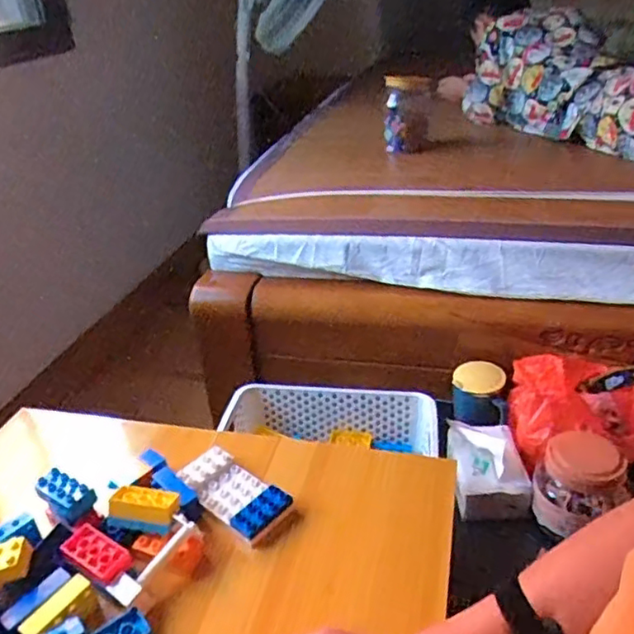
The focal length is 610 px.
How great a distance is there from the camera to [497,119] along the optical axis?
1.79m

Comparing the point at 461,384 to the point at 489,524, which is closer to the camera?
the point at 489,524

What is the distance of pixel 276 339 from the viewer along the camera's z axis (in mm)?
1192

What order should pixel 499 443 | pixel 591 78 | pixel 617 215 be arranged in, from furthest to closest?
pixel 591 78 → pixel 617 215 → pixel 499 443

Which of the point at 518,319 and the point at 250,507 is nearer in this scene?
the point at 250,507

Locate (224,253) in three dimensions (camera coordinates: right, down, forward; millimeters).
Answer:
(-177, -123, 1165)

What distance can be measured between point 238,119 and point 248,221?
2.996 feet

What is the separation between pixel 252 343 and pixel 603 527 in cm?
84.4

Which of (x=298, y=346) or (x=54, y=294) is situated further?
(x=54, y=294)

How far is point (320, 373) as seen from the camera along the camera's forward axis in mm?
1209

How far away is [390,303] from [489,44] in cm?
108.3

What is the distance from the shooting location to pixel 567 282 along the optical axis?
101.2cm

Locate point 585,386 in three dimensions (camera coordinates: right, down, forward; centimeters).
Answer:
(41.4, 10.7, 93.6)

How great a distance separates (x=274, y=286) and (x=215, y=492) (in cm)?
53.5

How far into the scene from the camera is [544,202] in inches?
44.33

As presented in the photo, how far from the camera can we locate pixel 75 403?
50.91 inches

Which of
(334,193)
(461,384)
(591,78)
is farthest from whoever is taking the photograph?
(591,78)

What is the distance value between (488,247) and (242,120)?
1220 mm

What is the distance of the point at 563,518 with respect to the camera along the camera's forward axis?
78.1 cm

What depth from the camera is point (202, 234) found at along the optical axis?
1.19 meters

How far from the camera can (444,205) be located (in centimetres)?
114.3

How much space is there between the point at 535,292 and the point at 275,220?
50.0cm

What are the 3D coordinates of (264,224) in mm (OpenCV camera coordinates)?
(-101, -179, 1172)
